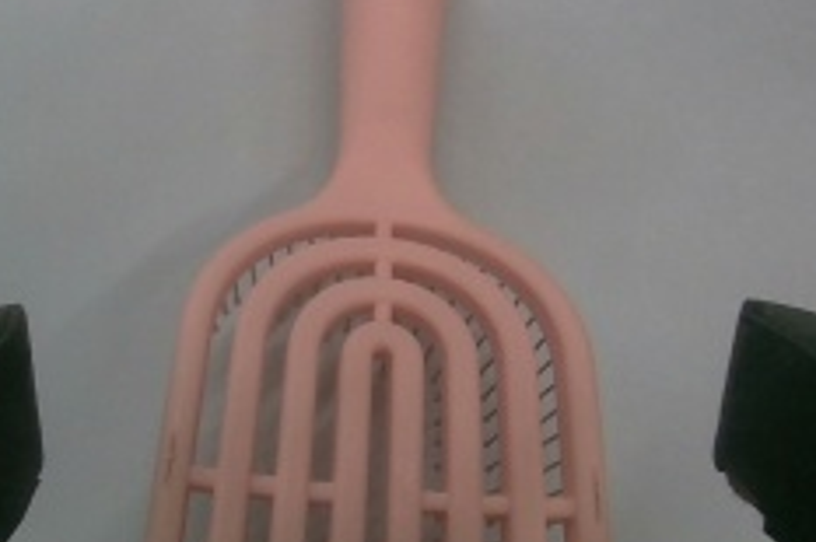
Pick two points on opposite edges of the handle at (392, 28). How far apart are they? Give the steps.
Actual size ~ 2.1 cm
Edge pixels: (346, 27), (441, 30)
Apparent size = sqrt((441 - 346)**2 + (30 - 27)**2) = 95 px
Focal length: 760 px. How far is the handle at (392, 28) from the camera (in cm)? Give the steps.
Distance = focal length * actual size / apparent size = 760 * 2.1 / 95 = 16.8 cm
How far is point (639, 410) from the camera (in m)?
0.172
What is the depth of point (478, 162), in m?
0.193
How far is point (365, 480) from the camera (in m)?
0.125
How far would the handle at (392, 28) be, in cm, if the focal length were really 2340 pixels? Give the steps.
Distance = focal length * actual size / apparent size = 2340 * 2.1 / 95 = 51.7 cm
